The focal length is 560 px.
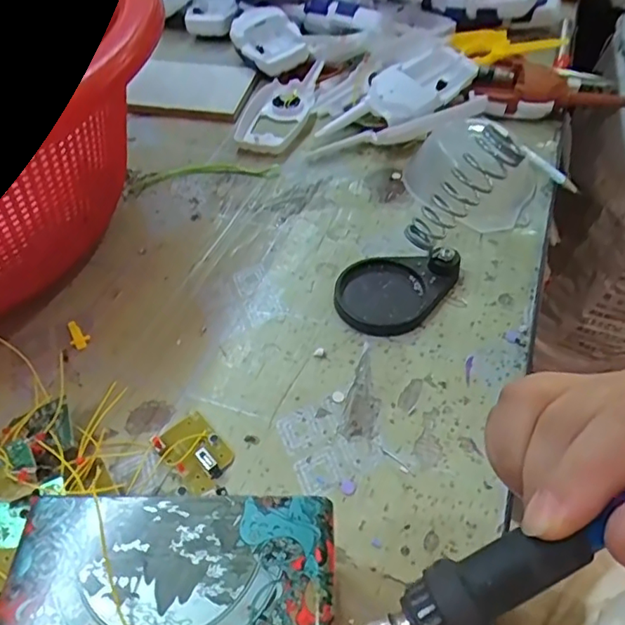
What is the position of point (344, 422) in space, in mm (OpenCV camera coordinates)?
(19, 67, 338)

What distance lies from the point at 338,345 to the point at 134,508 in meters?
0.19

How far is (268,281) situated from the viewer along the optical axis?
41.7cm

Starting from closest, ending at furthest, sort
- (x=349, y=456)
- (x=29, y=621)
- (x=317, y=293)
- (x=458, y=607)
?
(x=458, y=607), (x=29, y=621), (x=349, y=456), (x=317, y=293)

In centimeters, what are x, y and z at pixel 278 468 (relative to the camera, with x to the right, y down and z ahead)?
(-2.0, 9.0, 32.1)

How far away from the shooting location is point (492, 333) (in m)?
0.38

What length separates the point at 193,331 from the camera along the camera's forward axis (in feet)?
1.27

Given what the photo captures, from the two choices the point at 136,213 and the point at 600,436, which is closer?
the point at 600,436

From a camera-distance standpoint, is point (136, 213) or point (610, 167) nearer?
point (136, 213)

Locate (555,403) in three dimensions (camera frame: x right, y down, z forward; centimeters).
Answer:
(7.8, 2.9, 17.9)

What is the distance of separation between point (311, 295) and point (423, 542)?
18.6 centimetres

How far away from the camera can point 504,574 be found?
15.4 centimetres

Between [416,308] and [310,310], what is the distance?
7.5 centimetres

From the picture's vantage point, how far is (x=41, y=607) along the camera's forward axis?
191 millimetres

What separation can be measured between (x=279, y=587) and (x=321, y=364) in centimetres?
18.3

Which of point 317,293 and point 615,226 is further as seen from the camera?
point 615,226

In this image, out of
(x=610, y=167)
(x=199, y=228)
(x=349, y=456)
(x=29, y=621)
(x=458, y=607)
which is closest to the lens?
(x=458, y=607)

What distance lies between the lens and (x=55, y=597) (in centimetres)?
19.3

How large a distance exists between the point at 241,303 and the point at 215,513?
21.1cm

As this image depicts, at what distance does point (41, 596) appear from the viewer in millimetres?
194

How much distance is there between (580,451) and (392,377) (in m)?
0.20

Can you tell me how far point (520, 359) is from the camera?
1.190ft

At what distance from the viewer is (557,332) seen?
3.241 feet
